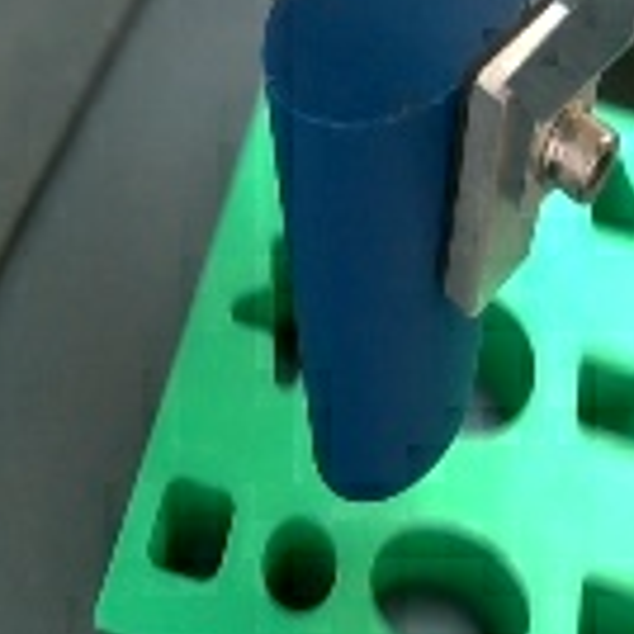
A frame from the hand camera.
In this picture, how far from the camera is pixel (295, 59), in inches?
I'd say 4.8 in.

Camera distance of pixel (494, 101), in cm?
Somewhere near 10.8 cm.

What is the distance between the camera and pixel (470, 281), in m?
Roughly 0.130 m.

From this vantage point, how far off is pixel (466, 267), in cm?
Depth: 12.9 cm.

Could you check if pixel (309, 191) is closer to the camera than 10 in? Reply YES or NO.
YES

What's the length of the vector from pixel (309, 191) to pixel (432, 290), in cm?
About 2.9 cm, straight-line.

